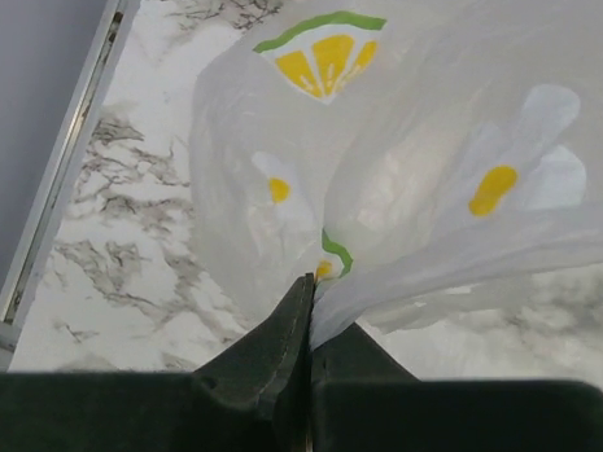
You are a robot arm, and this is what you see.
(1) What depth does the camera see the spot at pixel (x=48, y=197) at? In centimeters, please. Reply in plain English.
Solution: The camera is separated from the spot at pixel (x=48, y=197) by 39.8 centimeters.
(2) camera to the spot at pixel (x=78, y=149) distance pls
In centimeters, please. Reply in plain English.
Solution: The spot at pixel (x=78, y=149) is at a depth of 38.9 centimeters.
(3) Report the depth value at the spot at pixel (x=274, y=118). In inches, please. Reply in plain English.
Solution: Relative to the camera, the spot at pixel (x=274, y=118) sits at a depth of 11.8 inches.
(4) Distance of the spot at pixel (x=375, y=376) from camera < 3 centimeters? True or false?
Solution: false
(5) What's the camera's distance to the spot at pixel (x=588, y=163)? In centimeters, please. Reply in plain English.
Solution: Along the camera's viewing axis, the spot at pixel (x=588, y=163) is 31.8 centimeters out.
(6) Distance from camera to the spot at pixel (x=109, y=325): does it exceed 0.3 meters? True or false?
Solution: true
